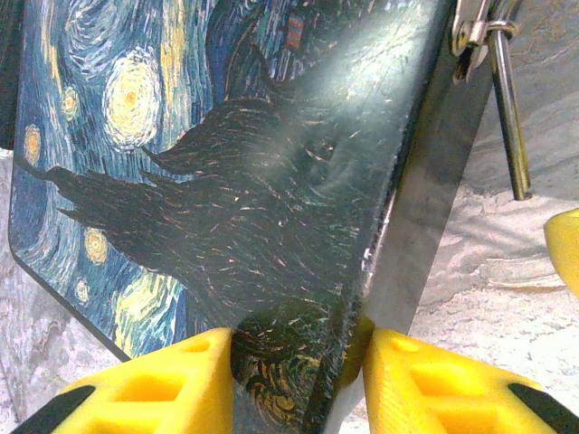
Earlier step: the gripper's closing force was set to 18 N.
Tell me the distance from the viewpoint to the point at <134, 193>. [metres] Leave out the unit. 0.114
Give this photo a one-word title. Gripping
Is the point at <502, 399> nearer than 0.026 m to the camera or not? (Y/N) N.
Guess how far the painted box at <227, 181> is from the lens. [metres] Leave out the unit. 0.091
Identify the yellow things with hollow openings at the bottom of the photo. They are the fingers of the gripper.
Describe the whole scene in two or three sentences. A glossy box or case decorated with a Starry Night style picture is seen close up and tilted, with two yellow gripper fingers at one of its edges. A metal fitting with a rod is attached near the top of its dark side. The surface behind it is grey and streaked, and part of another yellow object shows at the right edge.
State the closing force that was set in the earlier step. 18 N
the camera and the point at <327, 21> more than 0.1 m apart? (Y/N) N.
